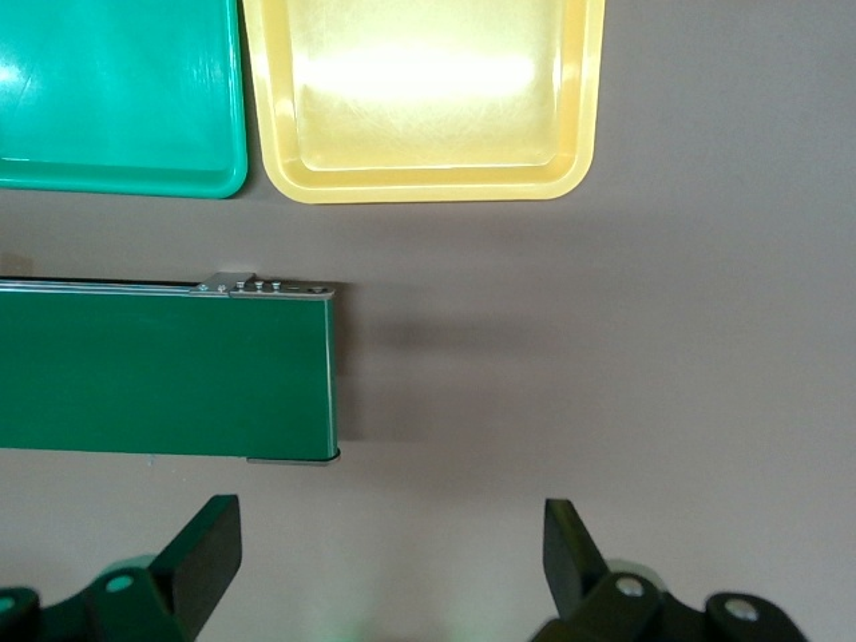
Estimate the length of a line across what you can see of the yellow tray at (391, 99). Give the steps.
Actual size ≈ 26.3 cm
Opposite edges: (257, 101), (595, 101)
Size in the image = 595 - 257 = 338 px
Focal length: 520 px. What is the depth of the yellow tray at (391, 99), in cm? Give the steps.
Distance from the camera = focal length · actual size / size in the image = 520 · 26.3 / 338 = 40.5 cm
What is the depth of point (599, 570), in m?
0.114
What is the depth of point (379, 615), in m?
0.619
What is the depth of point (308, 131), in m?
0.432
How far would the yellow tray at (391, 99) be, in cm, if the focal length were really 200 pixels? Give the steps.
Distance from the camera = focal length · actual size / size in the image = 200 · 26.3 / 338 = 15.6 cm
